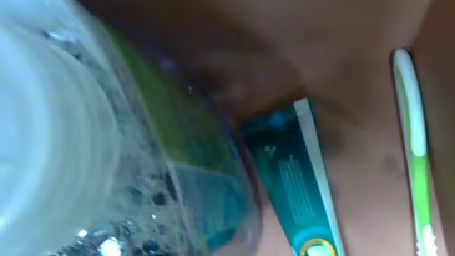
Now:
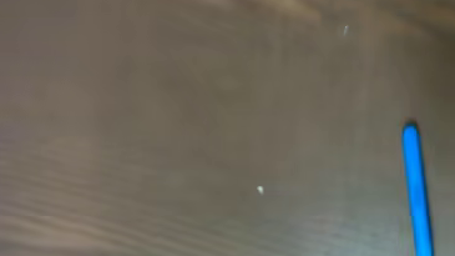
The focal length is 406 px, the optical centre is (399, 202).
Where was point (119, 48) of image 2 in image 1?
out of view
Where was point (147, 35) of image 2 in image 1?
out of view
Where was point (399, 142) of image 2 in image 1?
out of view
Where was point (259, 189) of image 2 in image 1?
out of view
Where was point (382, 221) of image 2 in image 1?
out of view
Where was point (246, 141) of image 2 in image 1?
out of view
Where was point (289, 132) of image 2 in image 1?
out of view
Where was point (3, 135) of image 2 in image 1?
out of view
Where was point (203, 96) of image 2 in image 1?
out of view
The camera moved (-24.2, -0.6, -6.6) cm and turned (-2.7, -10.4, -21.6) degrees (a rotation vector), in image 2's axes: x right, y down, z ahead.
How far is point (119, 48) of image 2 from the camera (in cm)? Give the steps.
Same point in image 1: out of view, so can't triangulate
Depth ≈ 27.4 cm
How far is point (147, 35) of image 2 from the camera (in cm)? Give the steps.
Same point in image 1: out of view, so can't triangulate
Depth ≈ 27.2 cm
